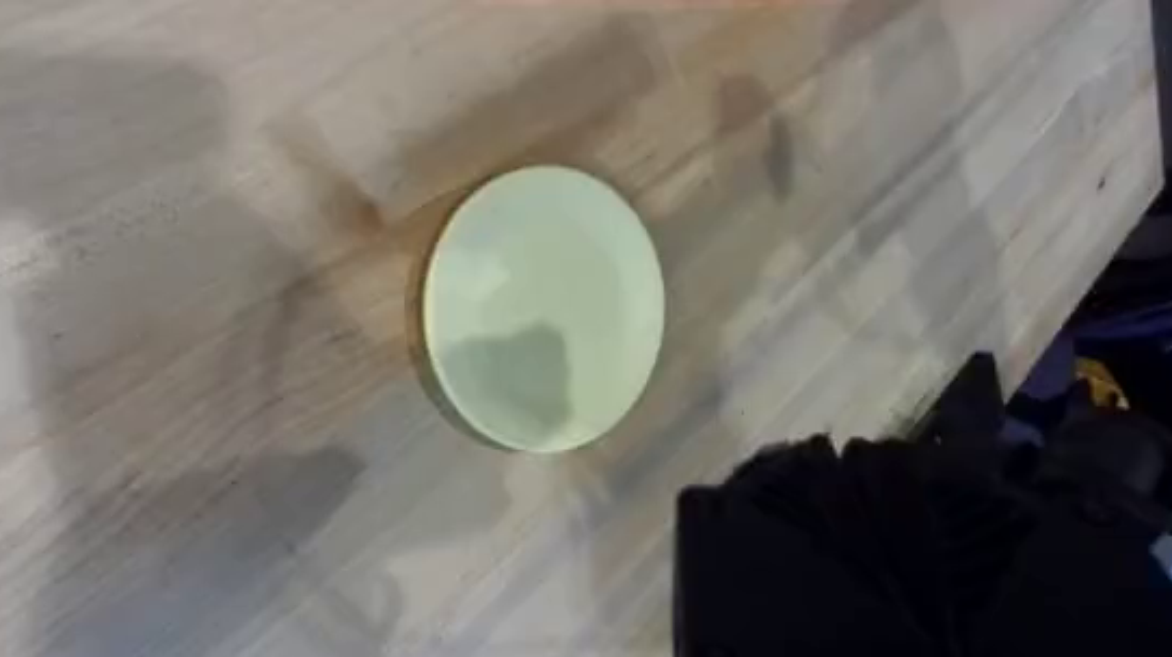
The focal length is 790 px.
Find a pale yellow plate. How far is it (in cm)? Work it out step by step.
Pixel: (545, 282)
Endpoints: (543, 167), (543, 450)
Size in the image = 450 − 167 = 283 px
True size ≈ 11.4 cm
Distance from the camera = focal length × true size ÷ size in the image = 790 × 11.4 ÷ 283 = 31.8 cm
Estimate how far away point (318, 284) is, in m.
0.263
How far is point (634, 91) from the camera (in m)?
0.340
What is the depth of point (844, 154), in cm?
44.3
